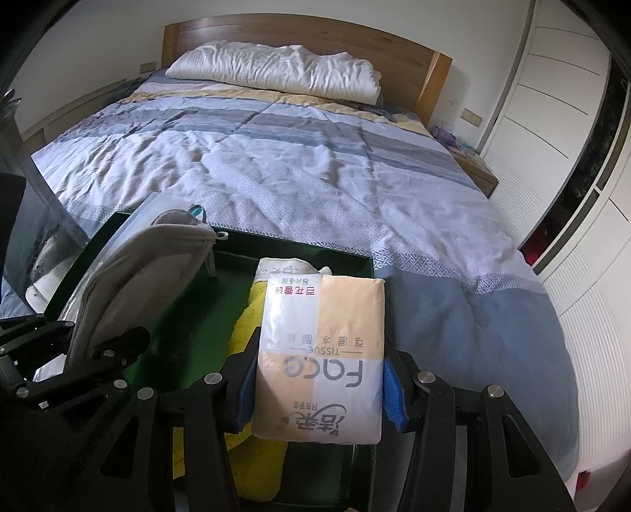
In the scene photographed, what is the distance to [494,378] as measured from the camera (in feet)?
0.65

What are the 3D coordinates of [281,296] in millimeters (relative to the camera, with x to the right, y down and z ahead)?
(-16, 11, 103)

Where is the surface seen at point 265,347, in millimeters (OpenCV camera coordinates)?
(-21, 31, 93)

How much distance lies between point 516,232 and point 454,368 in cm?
130.0

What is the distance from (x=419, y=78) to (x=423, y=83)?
0.04m

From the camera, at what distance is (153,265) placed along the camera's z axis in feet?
0.49

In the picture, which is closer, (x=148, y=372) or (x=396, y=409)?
(x=396, y=409)

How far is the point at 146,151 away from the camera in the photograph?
371 mm

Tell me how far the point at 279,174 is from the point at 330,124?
0.41 metres

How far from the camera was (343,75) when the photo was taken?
0.79 meters

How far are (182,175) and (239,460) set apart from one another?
1.280 ft

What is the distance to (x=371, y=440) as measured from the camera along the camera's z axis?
78 millimetres

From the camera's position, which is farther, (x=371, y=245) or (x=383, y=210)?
(x=383, y=210)

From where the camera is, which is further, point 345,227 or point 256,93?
point 256,93

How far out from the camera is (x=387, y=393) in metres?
0.08

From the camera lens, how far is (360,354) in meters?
0.09

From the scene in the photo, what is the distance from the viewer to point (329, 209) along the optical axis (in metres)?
0.32

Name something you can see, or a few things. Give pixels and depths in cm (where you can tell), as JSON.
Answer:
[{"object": "grey cloth", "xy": [134, 276], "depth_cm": 13.3}, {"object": "yellow towel", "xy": [252, 311]}, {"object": "bed", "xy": [300, 158], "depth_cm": 42.2}]
